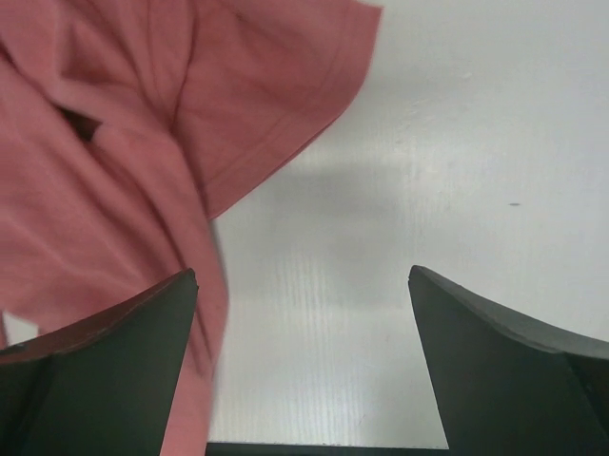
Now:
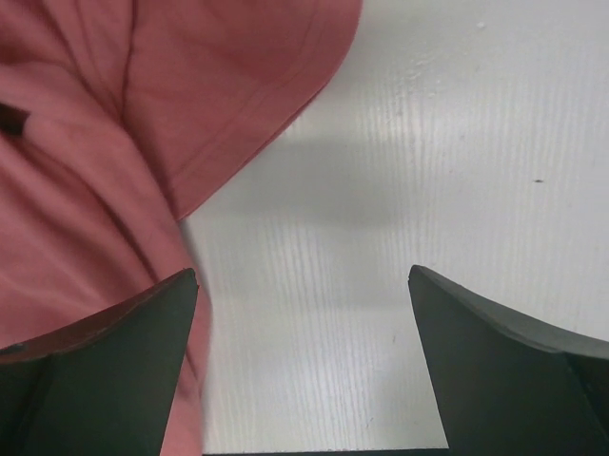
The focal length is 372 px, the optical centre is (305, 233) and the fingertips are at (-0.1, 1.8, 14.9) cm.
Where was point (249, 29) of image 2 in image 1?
[282, 68]
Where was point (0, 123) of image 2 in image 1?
[77, 129]
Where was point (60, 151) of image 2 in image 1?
[120, 154]
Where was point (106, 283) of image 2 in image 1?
[147, 266]
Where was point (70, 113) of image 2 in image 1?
[134, 125]
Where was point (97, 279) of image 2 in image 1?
[140, 262]
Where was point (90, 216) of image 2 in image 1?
[138, 209]
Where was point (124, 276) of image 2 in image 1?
[161, 263]
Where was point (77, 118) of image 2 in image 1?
[139, 129]
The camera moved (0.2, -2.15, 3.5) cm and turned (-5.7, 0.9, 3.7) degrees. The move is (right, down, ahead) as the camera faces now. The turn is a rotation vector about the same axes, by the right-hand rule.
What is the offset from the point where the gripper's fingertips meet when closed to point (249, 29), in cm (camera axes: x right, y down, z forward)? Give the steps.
Same point in image 1: (282, 68)
Lens distortion: small
With the camera's turn undone = (282, 68) rotated by (5.7, -0.9, -3.7) degrees = (262, 23)
Disparity in x = 262 - 249 = 13 px
Pixels from centre = 262 - 305 = -43 px
Depth = (focal length * move right - pixels from centre * move ahead) / disparity = (372 * 0.2 - (-43) * 3.5) / 13 = (74.4 - (-150.5)) / 13 = 224.9 / 13 = 17.3 cm
Right of the camera = (x - centre x) * depth / focal length = (249 - 305) * 17.3 / 372 = -2.6 cm
Down from the camera = (y - centre y) * depth / focal length = (29 - 233) * 17.3 / 372 = -9.5 cm
Offset = (right, down, depth) - fingertips = (-2.6, -9.5, 17.3) - (-0.1, 1.8, 14.9) = (-2.5, -11.3, 2.4) cm
Is that point where the fingertips would close? no
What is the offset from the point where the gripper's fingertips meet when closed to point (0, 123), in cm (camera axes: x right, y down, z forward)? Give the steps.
Same point in image 1: (77, 129)
Lens distortion: small
With the camera's turn undone = (77, 129) rotated by (5.7, -0.9, -3.7) degrees = (54, 103)
Disparity in x = 54 - 0 = 54 px
Pixels from centre = 54 - 305 = -251 px
Depth = (focal length * move right - pixels from centre * move ahead) / disparity = (372 * 0.2 - (-251) * 3.5) / 54 = (74.4 - (-878.5)) / 54 = 952.9 / 54 = 17.6 cm
Right of the camera ≈ -14.6 cm
Down from the camera ≈ -5.2 cm
Offset = (right, down, depth) - fingertips = (-14.6, -5.2, 17.6) - (-0.1, 1.8, 14.9) = (-14.5, -7.0, 2.7) cm
Is that point where the fingertips would close? no
